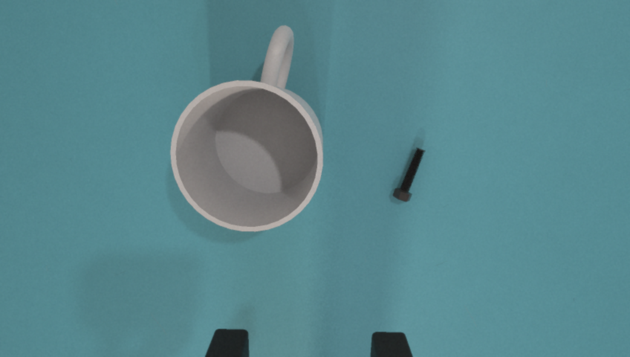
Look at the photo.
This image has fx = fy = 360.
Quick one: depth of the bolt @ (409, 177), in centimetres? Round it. Around 28 cm.
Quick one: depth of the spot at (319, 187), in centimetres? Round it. Around 30 cm.
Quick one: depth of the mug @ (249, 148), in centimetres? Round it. Around 29 cm.
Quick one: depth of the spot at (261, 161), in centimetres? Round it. Around 29 cm.
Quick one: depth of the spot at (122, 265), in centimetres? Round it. Around 31 cm.
